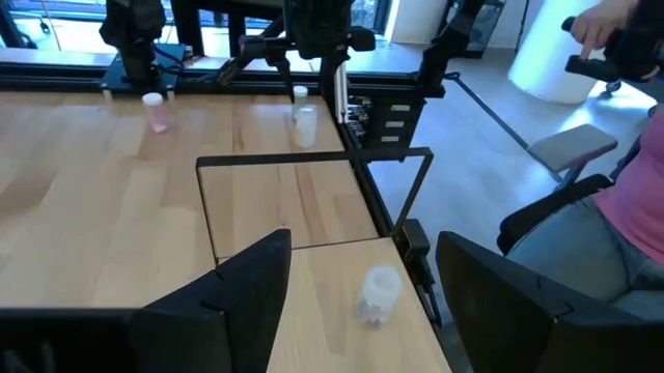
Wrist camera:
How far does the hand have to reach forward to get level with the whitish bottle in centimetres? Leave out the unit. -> 14.0
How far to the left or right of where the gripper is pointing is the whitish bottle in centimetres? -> 2.7 right
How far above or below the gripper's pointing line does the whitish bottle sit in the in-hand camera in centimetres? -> 12.4 down
